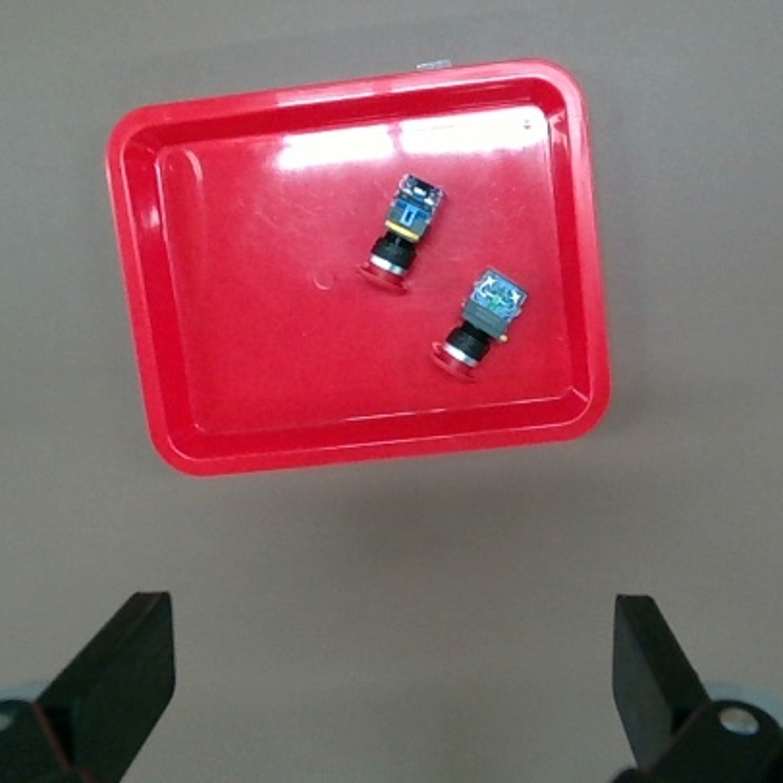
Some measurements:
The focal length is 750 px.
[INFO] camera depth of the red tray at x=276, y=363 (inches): 21.9
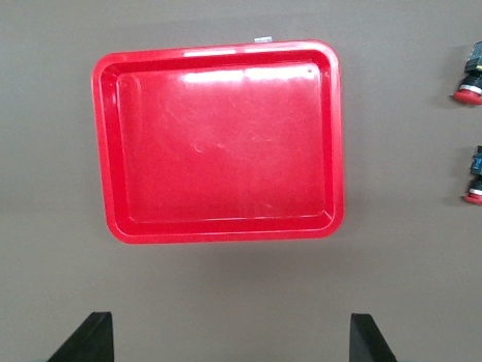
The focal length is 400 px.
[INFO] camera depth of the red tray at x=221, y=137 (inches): 22.2
